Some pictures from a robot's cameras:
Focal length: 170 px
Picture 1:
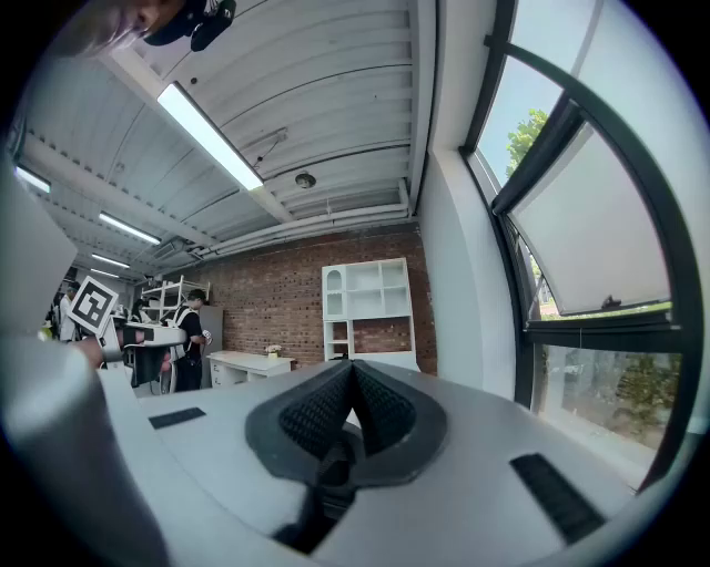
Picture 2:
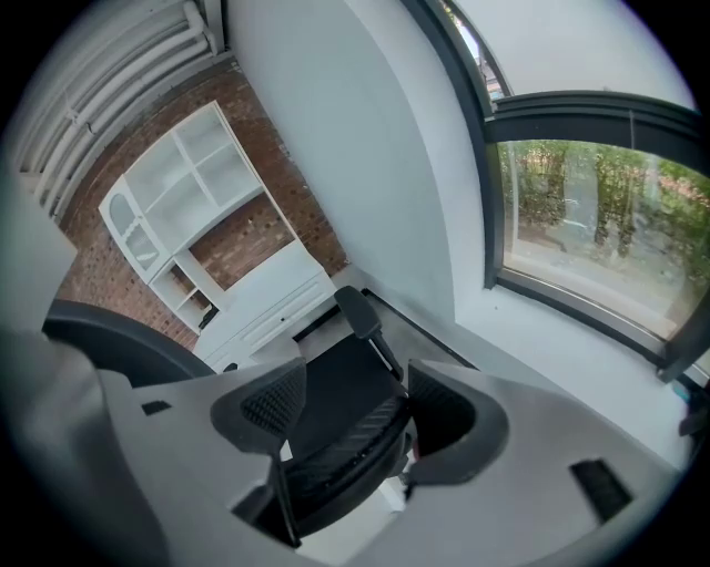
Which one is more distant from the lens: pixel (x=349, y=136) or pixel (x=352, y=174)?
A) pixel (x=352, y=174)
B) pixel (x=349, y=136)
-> A
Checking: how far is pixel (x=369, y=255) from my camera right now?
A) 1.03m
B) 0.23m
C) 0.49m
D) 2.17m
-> A
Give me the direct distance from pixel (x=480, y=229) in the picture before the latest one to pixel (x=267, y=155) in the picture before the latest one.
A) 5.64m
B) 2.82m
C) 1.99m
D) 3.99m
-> C
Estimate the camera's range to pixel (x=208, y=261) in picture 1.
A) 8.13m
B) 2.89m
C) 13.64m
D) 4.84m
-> B
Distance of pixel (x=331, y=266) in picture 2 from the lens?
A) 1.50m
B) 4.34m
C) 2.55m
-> A
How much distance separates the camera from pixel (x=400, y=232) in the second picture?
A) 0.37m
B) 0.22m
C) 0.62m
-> C
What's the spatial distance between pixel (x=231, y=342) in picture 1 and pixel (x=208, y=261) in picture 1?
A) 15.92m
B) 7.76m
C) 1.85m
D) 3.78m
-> C
